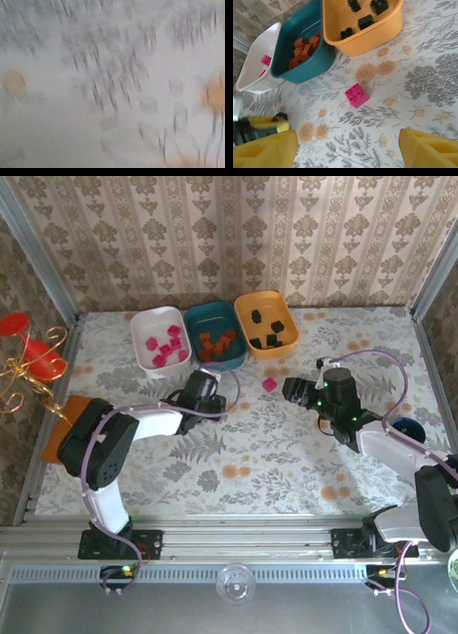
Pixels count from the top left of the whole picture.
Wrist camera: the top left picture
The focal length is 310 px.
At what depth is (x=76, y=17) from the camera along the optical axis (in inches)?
5.65

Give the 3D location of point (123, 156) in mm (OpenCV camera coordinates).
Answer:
(4, 29, 125)

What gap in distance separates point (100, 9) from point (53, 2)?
0.022 metres

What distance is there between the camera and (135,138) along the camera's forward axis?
0.421 ft

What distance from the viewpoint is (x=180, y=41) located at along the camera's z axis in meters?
0.149

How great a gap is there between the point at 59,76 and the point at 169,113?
0.162 ft

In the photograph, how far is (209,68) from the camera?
146 mm

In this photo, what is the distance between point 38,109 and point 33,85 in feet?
0.035

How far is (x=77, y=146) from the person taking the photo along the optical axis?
0.123 m

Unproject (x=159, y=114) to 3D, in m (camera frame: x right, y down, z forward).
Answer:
(0.019, 0.013, 0.134)

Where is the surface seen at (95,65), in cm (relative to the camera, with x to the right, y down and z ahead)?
(-0.8, -0.8, 13.7)

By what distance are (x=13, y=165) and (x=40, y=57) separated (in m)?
0.047

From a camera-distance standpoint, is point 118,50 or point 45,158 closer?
point 45,158

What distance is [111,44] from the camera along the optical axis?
0.142m

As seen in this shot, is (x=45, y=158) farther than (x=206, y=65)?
No

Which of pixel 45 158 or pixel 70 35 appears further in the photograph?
pixel 70 35

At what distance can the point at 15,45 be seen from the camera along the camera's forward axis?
13.3 cm

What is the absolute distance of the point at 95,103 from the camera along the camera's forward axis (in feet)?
0.429

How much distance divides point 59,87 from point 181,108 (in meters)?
0.053

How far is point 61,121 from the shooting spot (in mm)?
125

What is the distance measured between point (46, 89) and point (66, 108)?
12 mm
